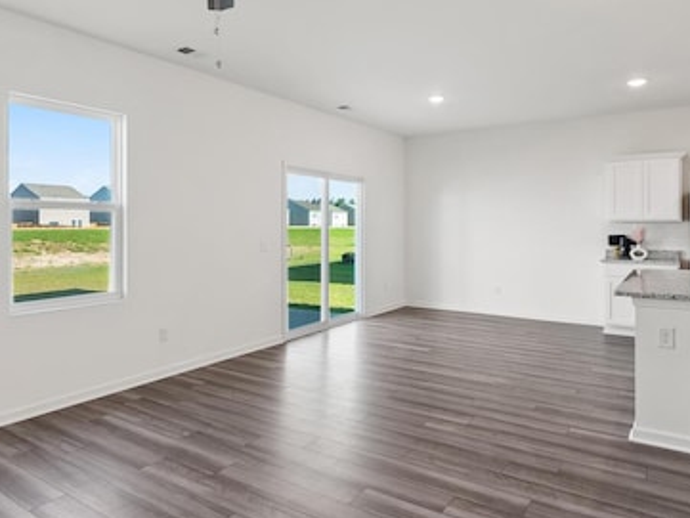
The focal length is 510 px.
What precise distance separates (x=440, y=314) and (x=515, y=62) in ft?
14.2

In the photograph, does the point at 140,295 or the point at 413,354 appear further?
the point at 413,354

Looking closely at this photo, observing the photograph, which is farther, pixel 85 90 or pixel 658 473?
pixel 85 90

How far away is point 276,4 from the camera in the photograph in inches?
135

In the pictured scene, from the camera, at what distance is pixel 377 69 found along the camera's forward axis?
4.97 m

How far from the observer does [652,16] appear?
379 centimetres

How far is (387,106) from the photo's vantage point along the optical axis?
652 cm

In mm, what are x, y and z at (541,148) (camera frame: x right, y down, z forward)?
(2850, -1658, 7685)

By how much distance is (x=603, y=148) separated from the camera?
7271 mm

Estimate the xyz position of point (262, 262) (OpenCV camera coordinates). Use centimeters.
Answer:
(-97, 3, 590)

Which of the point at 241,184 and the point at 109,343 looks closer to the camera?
the point at 109,343

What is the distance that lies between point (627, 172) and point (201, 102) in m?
5.40

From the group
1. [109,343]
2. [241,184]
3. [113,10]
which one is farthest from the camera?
[241,184]

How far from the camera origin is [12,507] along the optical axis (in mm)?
2559

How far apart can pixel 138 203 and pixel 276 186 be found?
75.9 inches

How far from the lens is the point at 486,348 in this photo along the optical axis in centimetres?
605

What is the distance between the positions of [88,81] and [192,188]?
4.52 ft

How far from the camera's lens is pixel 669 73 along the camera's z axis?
526cm

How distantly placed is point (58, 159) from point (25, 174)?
1.00 feet

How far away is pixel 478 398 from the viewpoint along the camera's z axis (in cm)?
436

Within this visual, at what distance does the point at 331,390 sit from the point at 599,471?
2021 mm

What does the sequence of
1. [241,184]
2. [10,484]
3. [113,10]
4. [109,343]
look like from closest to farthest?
[10,484] < [113,10] < [109,343] < [241,184]

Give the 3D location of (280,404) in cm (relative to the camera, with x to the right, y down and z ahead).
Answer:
(-53, 112, 410)
